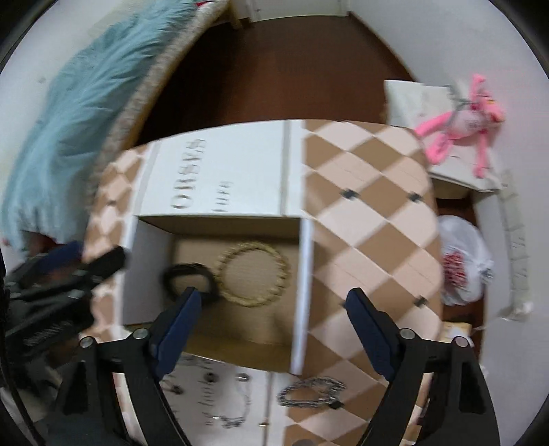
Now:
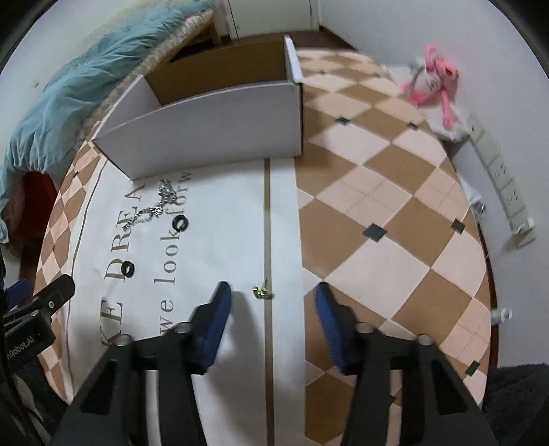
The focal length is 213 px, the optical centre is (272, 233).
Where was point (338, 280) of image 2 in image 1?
[305, 423]
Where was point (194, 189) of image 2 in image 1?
hidden
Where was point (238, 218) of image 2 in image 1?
[251, 386]
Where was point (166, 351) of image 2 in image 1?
on the gripper
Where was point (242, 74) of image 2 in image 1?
[251, 231]
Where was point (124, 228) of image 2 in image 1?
hidden
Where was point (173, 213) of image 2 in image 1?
[204, 368]
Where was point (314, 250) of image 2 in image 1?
[295, 410]
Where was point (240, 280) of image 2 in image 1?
[252, 415]
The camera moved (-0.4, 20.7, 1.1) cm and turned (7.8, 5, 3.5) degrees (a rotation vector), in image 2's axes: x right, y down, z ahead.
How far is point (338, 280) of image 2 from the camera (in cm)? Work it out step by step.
In image 1: (305, 423)
Lens distortion: too large to triangulate
Depth ≈ 12.8 cm
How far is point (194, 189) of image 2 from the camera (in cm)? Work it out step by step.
In image 1: hidden, so can't triangulate
Depth ≈ 16.9 cm
